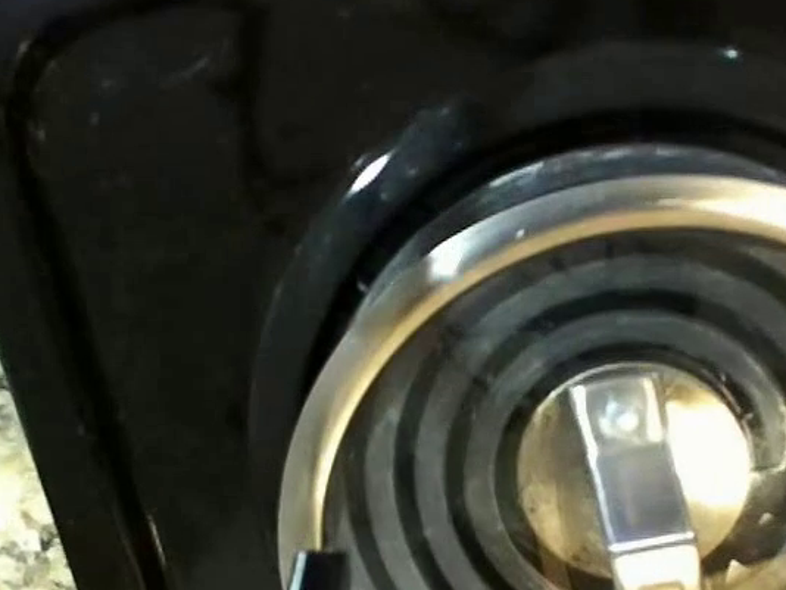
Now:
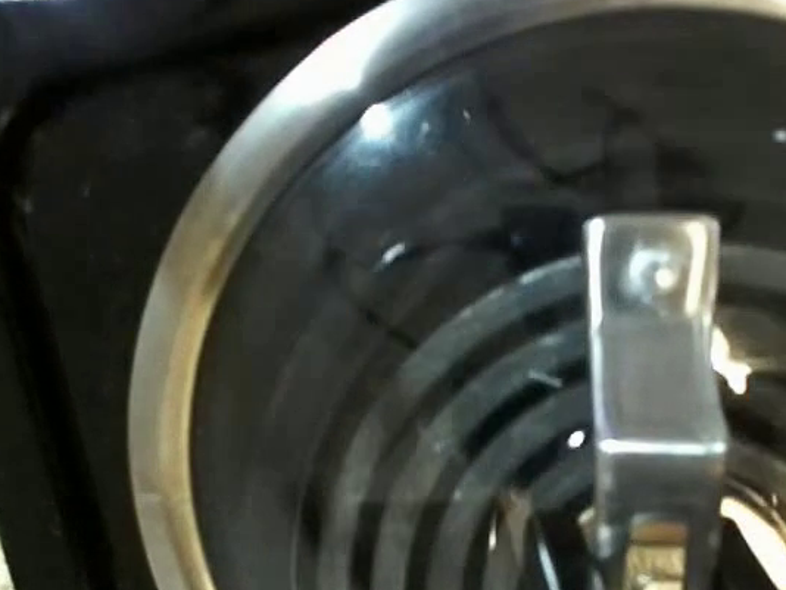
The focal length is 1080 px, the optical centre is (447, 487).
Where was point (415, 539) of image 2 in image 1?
[403, 423]
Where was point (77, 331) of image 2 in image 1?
[90, 247]
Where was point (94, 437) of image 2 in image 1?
[109, 344]
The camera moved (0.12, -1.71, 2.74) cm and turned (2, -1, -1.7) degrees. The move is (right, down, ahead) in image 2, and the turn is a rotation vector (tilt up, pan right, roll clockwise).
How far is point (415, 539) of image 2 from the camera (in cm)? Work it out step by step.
In image 1: (403, 423)
Lens distortion: small
Corrected for the turn = (403, 423) rotated by (-2, 1, 1.7) degrees = (423, 460)
Shift in y = 460 − 539 = -79 px
Pixels from centre = 460 − 487 = -27 px
Depth = (focal length × move down − pixels from centre × move ahead) / shift = (1080 × (-1.71) − (-27) × 2.74) / (-79) = (-1846.8 − (-73.98)) / (-79) = -1772.82 / (-79) = 22.4 cm
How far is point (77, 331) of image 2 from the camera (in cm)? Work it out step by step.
In image 1: (90, 247)
Lens distortion: small
Corrected for the turn = (90, 247) rotated by (-2, 1, 1.7) degrees = (120, 277)
Shift in y = 277 − 331 = -54 px
Pixels from centre = 277 − 487 = -210 px
Depth = (focal length × move down − pixels from centre × move ahead) / shift = (1080 × (-1.71) − (-210) × 2.74) / (-54) = (-1846.8 − (-575.4)) / (-54) = -1271.4 / (-54) = 23.5 cm
